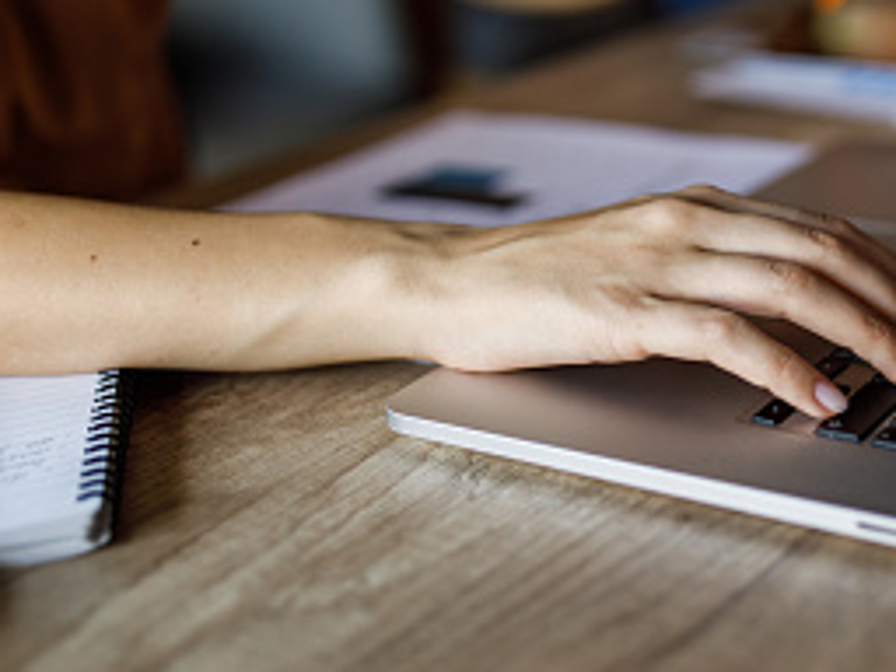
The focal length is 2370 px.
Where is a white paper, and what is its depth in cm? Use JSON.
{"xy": [526, 169], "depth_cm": 104.9}
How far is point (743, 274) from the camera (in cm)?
75.5
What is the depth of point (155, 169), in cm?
119.4
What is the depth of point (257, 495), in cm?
73.4
